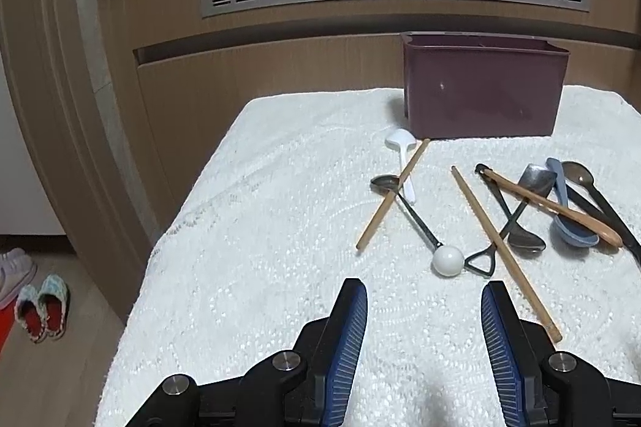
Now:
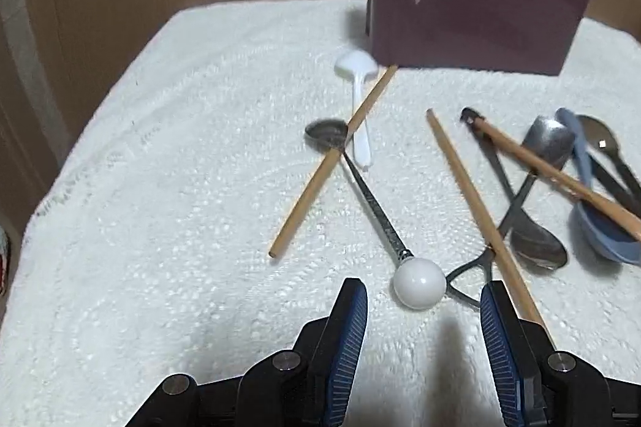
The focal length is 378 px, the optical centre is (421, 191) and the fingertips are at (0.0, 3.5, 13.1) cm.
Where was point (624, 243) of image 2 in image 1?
[586, 236]
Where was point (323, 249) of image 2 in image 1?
[388, 248]
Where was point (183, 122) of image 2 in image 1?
[281, 178]
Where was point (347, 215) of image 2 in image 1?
[402, 230]
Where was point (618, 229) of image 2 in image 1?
[586, 230]
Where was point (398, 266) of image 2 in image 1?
[435, 252]
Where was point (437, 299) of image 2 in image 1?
[459, 269]
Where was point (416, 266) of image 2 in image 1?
[445, 249]
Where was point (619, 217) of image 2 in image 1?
[587, 223]
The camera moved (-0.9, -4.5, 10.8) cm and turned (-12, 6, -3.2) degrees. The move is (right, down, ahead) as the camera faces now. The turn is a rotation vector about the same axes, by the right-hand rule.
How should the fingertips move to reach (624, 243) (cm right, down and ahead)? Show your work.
Match in image 1: (586, 236)
Lens distortion: too large to triangulate
Depth ~ 17.9 cm
Right of the camera ~ 10.8 cm
Down from the camera ~ 2.8 cm
Offset = (right, down, depth) - fingertips = (10.8, 2.8, 17.9) - (0.0, 3.5, 13.1) = (10.8, -0.7, 4.8) cm
Between the fingers? no
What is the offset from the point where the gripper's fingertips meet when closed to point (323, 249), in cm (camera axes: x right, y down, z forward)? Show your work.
Match in image 1: (388, 248)
Lens distortion: small
Without the rotation = (388, 248) rotated by (12, -6, 3.2) degrees = (347, 166)
Disparity in y = 166 - 249 = -83 px
Pixels from centre = 166 - 191 = -25 px
Depth = (focal length * move down - pixels from centre * move ahead) / disparity = (378 * (-4.5) - (-25) * 10.8) / (-83) = (-1701 - (-270)) / (-83) = -1431 / (-83) = 17.2 cm
Right of the camera ~ -4.6 cm
Down from the camera ~ 2.8 cm
Offset = (right, down, depth) - fingertips = (-4.6, 2.8, 17.2) - (0.0, 3.5, 13.1) = (-4.6, -0.7, 4.1) cm
Between the fingers? no
